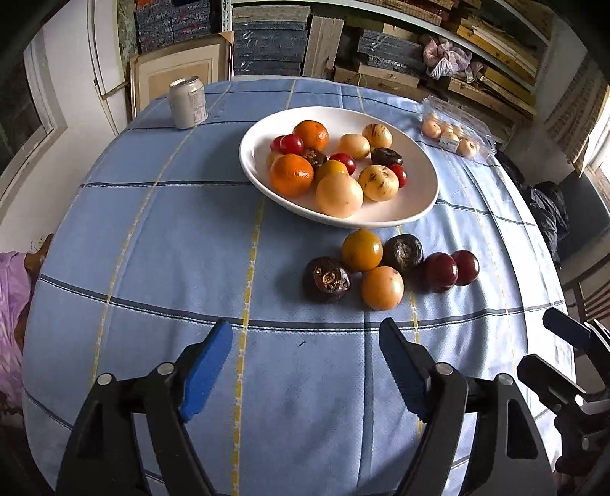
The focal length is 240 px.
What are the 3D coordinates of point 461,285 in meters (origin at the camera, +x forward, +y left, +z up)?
(0.212, -0.167, -0.027)

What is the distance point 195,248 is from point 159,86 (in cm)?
133.7

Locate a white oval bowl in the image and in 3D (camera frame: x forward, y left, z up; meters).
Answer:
(416, 214), at (0.223, -0.115, 0.048)

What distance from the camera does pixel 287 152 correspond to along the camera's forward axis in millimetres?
247

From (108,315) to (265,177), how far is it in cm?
23.2

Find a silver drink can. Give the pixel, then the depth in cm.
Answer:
(188,102), 28.4 cm

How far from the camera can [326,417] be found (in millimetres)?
156

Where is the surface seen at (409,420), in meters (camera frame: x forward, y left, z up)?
(0.155, -0.090, -0.140)

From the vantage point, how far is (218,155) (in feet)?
0.96

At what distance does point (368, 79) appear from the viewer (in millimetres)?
957

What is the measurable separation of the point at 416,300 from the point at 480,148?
0.42 metres

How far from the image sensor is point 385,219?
0.24 m

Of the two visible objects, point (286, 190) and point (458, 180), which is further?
point (458, 180)

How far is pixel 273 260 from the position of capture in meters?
0.22

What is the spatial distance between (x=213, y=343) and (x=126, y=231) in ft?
0.74

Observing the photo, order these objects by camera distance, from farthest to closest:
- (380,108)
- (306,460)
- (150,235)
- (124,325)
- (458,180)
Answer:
(380,108) > (458,180) > (150,235) > (124,325) > (306,460)

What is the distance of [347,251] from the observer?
19.9 centimetres

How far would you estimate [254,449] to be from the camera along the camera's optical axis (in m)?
0.14
